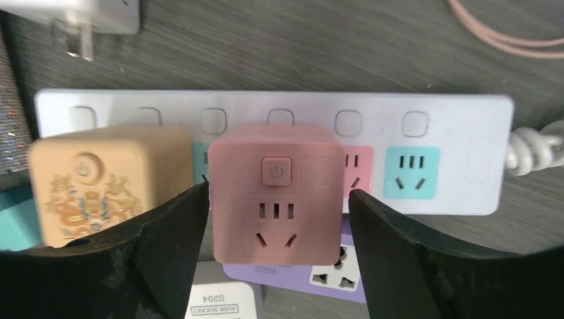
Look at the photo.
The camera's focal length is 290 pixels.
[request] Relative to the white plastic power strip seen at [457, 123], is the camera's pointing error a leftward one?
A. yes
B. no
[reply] A. yes
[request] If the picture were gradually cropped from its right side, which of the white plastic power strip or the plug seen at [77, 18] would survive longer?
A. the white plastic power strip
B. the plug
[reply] B. the plug
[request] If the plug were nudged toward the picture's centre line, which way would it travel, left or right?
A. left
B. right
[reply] B. right
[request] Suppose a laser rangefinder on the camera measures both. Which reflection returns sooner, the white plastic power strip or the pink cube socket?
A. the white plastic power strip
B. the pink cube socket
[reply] B. the pink cube socket
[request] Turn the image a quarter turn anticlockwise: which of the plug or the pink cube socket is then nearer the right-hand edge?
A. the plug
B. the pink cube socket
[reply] B. the pink cube socket
